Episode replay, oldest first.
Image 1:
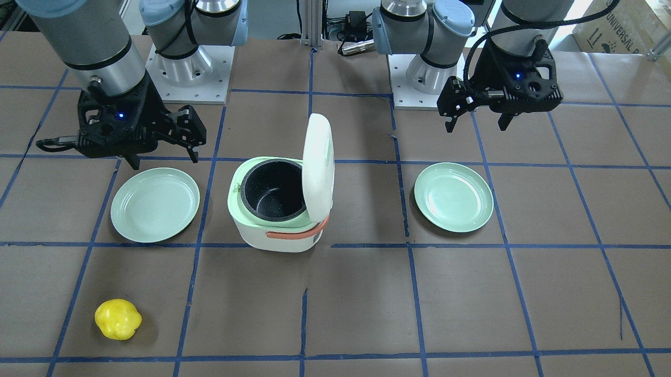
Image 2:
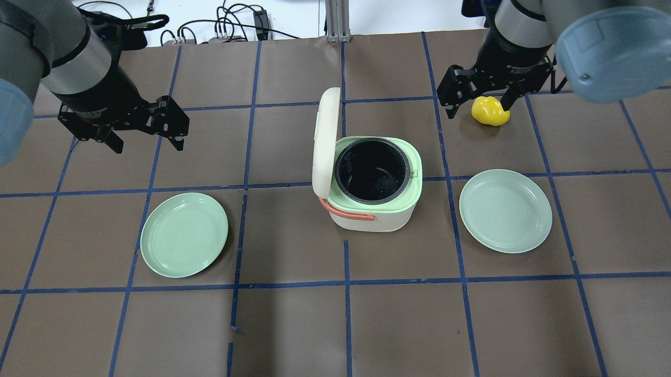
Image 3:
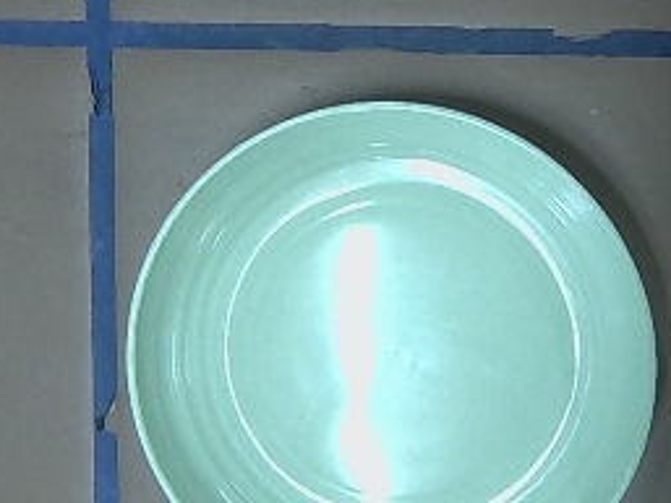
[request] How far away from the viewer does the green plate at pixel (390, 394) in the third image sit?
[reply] 488 millimeters
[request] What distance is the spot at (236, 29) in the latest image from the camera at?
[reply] 480 millimeters
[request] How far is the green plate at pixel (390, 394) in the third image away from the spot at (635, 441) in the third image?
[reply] 99 millimeters
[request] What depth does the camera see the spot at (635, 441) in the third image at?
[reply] 462 millimeters
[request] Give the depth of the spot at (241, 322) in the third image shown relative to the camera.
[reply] 494 millimeters
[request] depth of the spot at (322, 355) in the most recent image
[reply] 491 millimeters
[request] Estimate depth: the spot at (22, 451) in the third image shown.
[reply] 526 millimeters
